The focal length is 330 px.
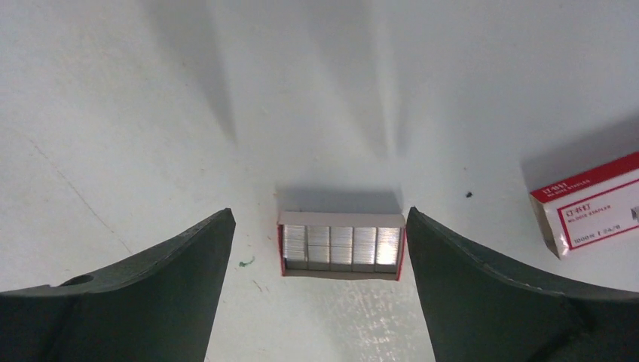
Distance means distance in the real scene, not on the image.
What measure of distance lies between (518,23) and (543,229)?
4.13 inches

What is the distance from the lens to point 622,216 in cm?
15.3

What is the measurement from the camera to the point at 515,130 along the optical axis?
0.156 meters

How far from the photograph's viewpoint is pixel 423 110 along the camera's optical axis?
15.5 centimetres

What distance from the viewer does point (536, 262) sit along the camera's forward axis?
185 millimetres

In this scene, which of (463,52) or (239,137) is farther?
(239,137)

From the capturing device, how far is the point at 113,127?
17.0cm

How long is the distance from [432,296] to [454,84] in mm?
95

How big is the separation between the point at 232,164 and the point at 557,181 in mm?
168

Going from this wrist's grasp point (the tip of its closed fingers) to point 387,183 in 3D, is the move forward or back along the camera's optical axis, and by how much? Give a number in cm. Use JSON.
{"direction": "forward", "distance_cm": 2.2}

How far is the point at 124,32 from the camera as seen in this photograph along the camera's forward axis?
15.0cm

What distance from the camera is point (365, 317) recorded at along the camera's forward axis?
212mm

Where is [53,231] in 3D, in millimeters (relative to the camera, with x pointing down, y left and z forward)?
(32, 169, 202)

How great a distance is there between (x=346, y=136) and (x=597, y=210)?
0.125 meters

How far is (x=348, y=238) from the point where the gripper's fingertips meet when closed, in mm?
44

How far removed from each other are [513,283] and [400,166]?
0.329 feet

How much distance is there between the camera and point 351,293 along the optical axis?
204 mm

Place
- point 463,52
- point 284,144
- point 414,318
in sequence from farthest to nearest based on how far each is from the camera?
point 414,318
point 284,144
point 463,52

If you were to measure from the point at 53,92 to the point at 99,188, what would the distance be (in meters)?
0.055

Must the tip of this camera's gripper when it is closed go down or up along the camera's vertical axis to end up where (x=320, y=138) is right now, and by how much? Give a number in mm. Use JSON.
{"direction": "up", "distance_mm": 38}

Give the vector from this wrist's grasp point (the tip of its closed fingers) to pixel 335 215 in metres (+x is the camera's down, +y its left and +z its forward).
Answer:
(0.002, -0.009, 0.032)

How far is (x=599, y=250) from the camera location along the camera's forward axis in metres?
0.179

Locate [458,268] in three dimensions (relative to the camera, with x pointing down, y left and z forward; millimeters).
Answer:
(26, -40, 94)

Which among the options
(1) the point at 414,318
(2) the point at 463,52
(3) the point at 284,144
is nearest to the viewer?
(2) the point at 463,52

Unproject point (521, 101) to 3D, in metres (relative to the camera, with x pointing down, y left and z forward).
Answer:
(-0.037, -0.092, 0.150)

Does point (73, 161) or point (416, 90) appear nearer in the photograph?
point (416, 90)

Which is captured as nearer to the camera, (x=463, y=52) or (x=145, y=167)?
(x=463, y=52)
